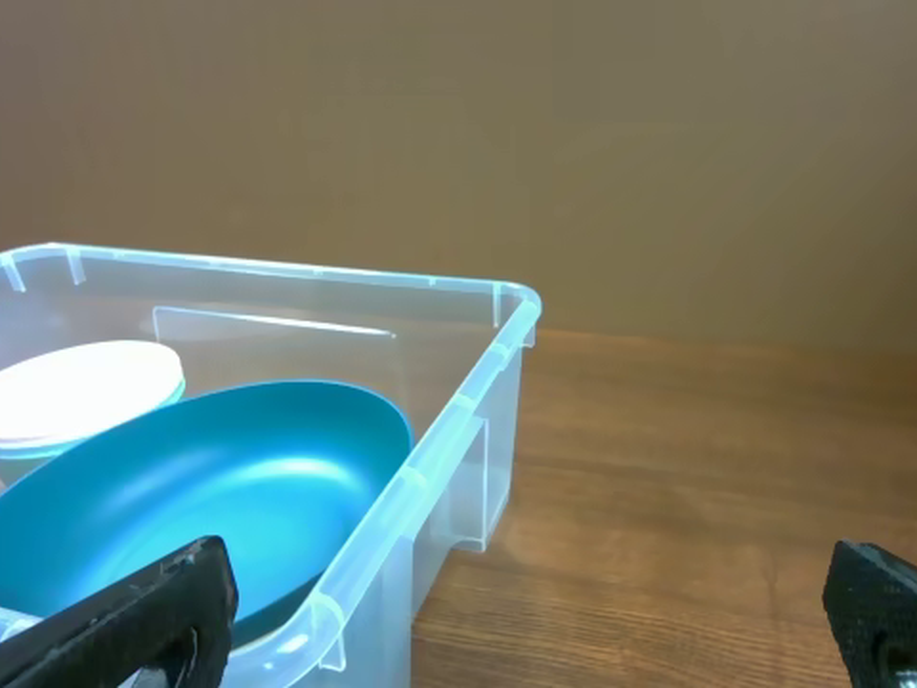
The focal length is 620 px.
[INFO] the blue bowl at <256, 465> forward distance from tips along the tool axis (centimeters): 23.7
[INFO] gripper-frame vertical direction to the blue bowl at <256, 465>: down
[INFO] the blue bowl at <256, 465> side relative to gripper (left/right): left
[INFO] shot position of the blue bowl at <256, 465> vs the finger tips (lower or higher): higher
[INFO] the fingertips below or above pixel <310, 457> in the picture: below
